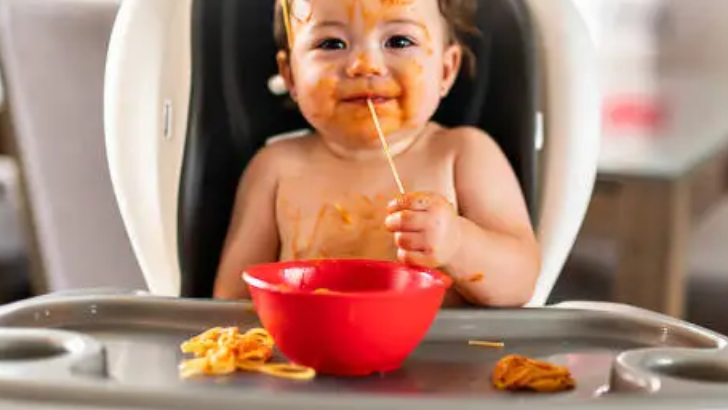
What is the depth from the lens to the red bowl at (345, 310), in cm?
120.9
